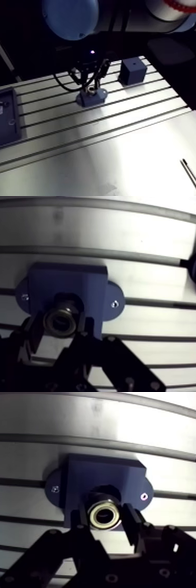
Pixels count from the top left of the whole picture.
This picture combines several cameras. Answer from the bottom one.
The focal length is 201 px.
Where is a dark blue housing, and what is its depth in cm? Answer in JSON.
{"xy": [102, 475], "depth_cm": 18.3}
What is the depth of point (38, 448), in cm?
19.7
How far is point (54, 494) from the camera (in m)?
0.21
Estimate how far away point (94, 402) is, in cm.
17.6
